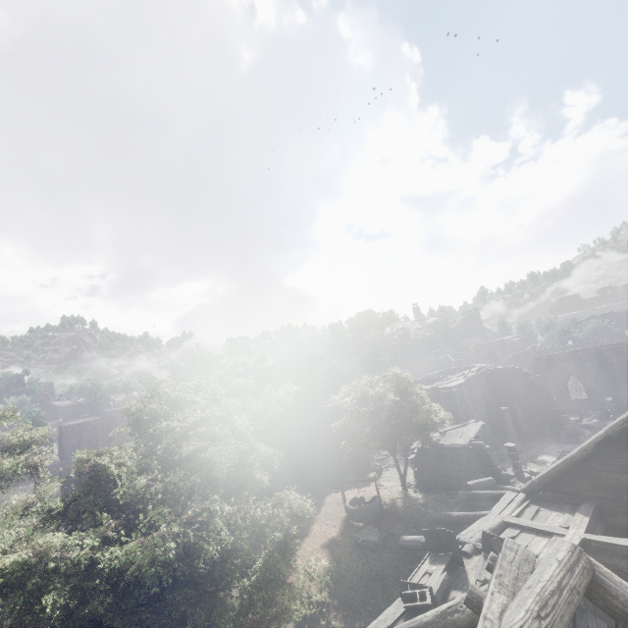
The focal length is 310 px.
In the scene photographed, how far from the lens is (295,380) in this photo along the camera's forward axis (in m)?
24.7

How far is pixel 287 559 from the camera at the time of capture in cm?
759

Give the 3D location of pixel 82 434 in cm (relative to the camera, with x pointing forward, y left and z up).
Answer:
(4247, 3125, -1626)

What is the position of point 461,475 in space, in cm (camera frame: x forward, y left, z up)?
(1841, -866, -946)

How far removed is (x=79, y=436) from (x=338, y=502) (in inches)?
1594

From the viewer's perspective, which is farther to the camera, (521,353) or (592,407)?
(521,353)

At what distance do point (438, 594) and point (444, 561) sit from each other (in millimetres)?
1479

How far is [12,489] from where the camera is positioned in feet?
107

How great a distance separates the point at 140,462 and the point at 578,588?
10199 mm

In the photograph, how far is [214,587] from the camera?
750cm

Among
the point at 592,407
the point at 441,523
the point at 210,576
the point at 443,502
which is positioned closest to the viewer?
the point at 210,576

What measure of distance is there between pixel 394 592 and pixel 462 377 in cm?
2499

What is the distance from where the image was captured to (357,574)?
12.5m

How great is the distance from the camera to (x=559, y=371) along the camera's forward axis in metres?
38.4

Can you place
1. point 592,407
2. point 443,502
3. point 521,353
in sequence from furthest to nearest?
point 521,353 → point 592,407 → point 443,502

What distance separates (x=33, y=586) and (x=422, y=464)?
1949 cm

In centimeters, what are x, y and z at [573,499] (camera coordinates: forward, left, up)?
(1133, -936, -671)

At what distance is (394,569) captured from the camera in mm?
12977

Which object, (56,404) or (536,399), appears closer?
(536,399)

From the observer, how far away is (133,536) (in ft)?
22.6

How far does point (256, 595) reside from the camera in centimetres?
703

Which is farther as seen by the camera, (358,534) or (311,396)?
(311,396)

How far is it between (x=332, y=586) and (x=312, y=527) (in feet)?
16.6
